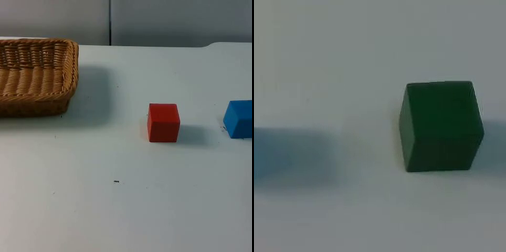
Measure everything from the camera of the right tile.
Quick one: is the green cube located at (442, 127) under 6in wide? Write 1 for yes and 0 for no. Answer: 1
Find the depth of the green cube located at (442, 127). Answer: 42cm
